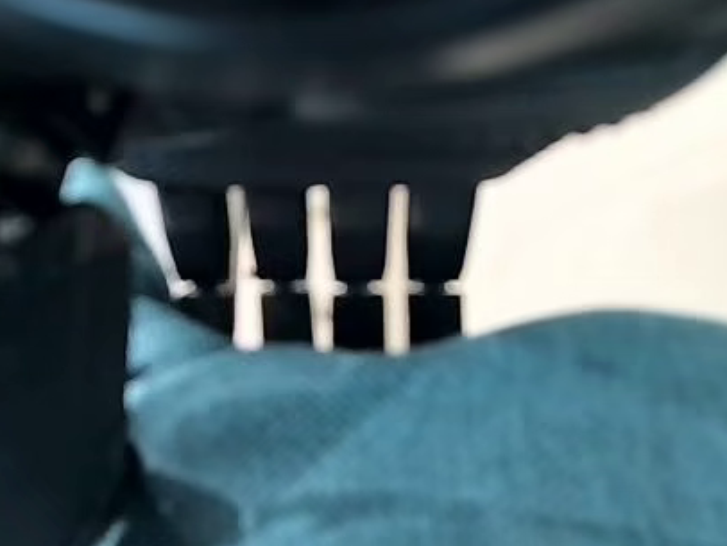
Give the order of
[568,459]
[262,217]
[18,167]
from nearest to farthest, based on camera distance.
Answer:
[18,167] → [568,459] → [262,217]

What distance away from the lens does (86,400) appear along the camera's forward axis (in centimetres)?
6.5

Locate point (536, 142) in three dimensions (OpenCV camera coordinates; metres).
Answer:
(0.023, -0.017, 0.073)

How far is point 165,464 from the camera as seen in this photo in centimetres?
7.9

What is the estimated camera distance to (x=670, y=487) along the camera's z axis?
7.4 centimetres

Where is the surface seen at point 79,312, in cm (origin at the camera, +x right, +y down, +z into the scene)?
(-3.3, 0.5, 6.2)

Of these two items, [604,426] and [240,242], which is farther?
[240,242]

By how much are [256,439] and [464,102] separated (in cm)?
5.5

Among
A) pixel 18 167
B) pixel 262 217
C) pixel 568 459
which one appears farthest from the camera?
pixel 262 217

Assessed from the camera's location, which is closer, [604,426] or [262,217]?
[604,426]

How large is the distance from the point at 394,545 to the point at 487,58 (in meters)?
0.061

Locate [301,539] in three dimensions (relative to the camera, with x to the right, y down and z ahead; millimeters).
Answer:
(-9, 38, 75)

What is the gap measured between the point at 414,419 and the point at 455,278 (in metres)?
0.039

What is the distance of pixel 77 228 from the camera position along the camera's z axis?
0.061 m

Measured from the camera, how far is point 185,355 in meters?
0.099

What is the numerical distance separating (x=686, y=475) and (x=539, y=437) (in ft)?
0.065

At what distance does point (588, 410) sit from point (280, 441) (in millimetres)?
47

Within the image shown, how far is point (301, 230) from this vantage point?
0.350 feet

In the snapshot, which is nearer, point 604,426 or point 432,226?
point 604,426

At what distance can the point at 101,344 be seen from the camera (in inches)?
2.58

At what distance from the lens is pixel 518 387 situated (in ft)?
0.276

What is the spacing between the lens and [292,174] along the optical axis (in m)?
0.080

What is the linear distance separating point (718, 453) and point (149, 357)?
0.093 m
